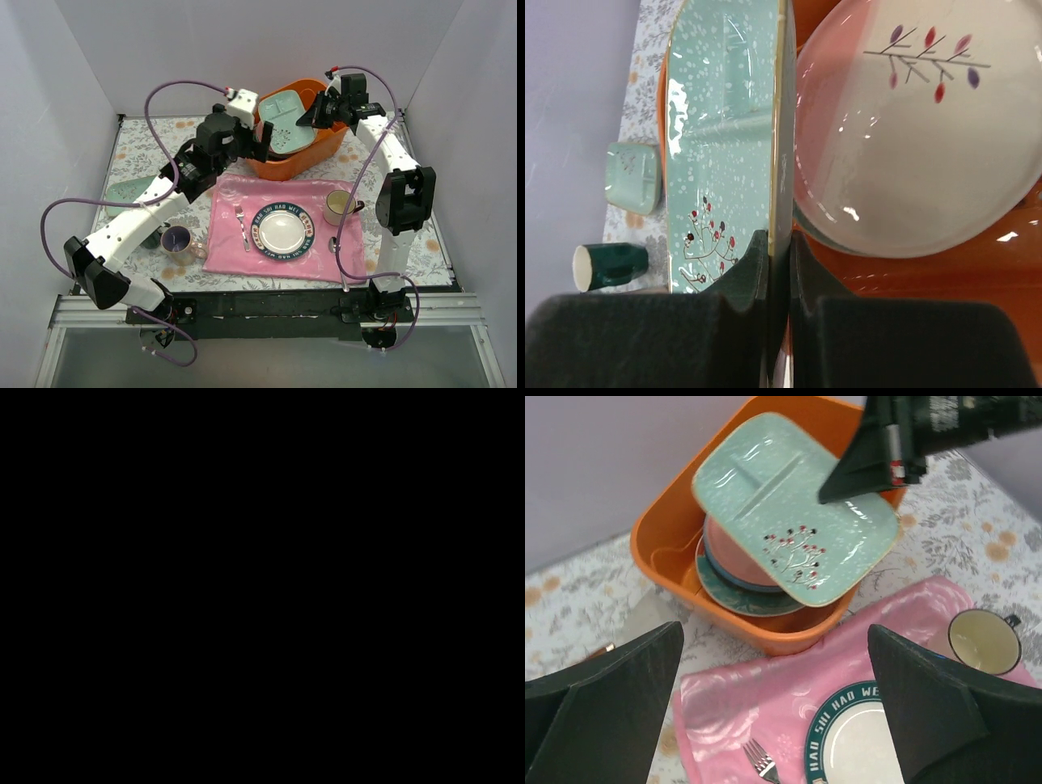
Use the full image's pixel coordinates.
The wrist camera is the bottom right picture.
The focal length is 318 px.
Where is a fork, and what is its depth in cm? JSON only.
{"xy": [760, 761], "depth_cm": 41.3}
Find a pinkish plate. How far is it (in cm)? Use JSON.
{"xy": [728, 554], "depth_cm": 45.9}
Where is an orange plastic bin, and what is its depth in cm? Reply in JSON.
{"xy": [647, 533], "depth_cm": 40.0}
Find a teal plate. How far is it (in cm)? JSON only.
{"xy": [744, 602], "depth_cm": 46.2}
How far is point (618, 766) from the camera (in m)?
0.092
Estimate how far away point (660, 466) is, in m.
0.540
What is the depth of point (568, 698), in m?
0.070
